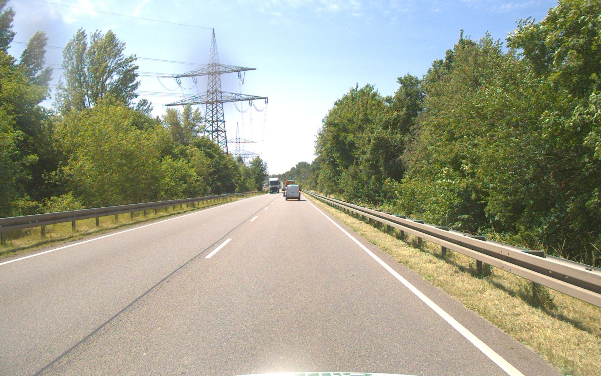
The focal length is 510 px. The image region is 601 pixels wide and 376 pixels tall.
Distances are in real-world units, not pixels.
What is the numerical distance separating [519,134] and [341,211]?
625 inches

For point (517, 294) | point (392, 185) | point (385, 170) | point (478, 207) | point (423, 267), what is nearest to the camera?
point (517, 294)

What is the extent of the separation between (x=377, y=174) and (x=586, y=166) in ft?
87.4

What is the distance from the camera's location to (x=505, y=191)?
15803 mm

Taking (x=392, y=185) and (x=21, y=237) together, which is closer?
(x=21, y=237)

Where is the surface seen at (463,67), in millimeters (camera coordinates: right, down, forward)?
(8324, -5859, 26565)

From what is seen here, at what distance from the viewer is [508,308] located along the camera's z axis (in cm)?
627

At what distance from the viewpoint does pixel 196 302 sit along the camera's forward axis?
6.72m

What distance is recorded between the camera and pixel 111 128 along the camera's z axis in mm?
29118

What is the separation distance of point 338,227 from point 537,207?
724 centimetres

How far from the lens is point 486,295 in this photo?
6996 mm

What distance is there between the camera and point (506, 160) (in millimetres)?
14175

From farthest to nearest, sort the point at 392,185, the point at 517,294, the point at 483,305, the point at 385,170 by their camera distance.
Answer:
the point at 385,170, the point at 392,185, the point at 517,294, the point at 483,305

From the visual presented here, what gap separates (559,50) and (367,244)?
252 inches

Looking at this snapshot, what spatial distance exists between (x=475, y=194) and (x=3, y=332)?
607 inches

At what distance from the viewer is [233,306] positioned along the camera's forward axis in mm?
6459

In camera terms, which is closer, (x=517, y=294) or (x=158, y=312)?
(x=158, y=312)

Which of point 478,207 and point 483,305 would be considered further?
point 478,207

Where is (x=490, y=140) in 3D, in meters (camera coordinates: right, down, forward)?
(5.78, -1.32, 15.75)

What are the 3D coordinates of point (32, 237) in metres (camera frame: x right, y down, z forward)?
(-8.51, 1.54, 15.76)

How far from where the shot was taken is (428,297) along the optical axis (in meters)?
7.17

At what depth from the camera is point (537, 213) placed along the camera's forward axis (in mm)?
14500

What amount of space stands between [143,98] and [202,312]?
190 feet
